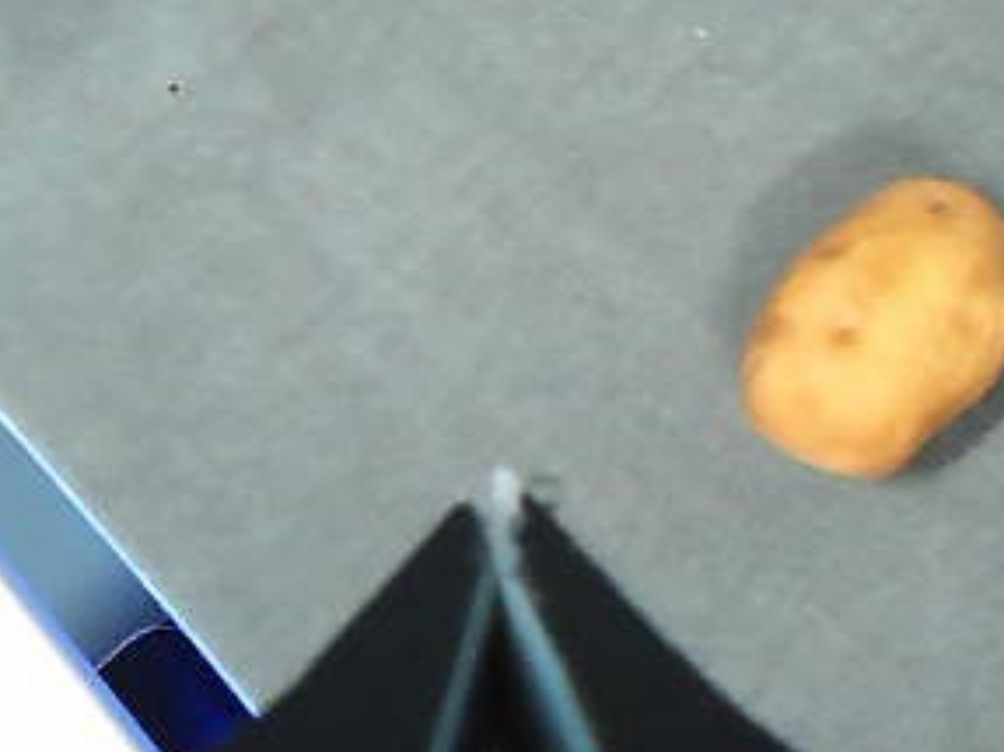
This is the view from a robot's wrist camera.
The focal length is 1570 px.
Quick one: the orange-brown potato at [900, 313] wider than 1 in? Format: JSON
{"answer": true}
Should the orange-brown potato be moved right or left so that it lands in the horizontal middle of the photo? Format: JSON
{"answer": "left"}
